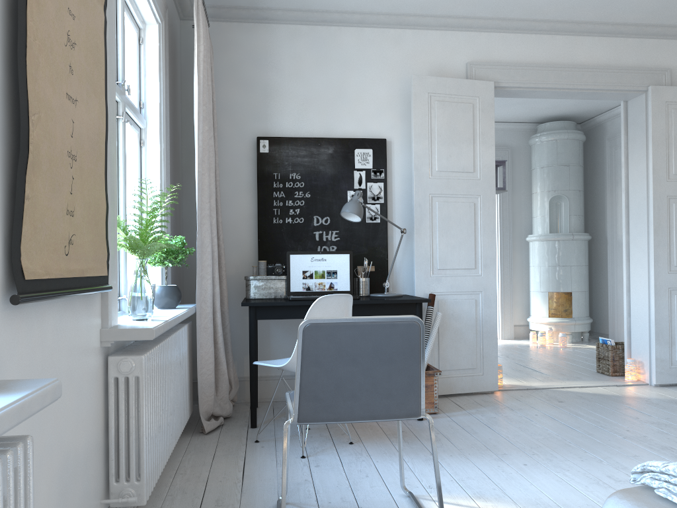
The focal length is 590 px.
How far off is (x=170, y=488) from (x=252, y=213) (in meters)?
2.16

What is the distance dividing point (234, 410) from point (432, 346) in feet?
4.65

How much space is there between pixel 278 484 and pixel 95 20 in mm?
1973

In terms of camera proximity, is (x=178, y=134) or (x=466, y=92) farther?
(x=466, y=92)

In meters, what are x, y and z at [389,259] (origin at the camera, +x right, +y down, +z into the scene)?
(0.38, -0.04, 4.39)

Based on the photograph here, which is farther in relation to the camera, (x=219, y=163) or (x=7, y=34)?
(x=219, y=163)

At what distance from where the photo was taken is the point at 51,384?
1095 mm

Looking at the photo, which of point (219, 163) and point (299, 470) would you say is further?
point (219, 163)

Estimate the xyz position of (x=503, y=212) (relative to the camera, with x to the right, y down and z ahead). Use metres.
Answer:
(2.14, -0.68, 7.61)

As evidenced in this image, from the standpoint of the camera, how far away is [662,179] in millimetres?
4573

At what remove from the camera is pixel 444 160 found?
430 centimetres

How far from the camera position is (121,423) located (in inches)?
83.0

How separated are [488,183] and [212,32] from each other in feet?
7.56

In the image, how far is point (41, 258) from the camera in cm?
147

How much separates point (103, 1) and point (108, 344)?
1.19 metres

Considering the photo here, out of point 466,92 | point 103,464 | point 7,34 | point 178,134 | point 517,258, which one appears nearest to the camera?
point 7,34

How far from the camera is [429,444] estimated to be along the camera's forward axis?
317 cm

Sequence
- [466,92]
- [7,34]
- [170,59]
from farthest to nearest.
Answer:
[466,92] > [170,59] > [7,34]

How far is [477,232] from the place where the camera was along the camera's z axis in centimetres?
438

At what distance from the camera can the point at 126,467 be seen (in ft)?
7.06

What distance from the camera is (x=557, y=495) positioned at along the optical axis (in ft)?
8.02

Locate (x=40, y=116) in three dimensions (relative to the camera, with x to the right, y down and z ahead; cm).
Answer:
(-73, -36, 143)

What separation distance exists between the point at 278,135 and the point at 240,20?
0.86 metres
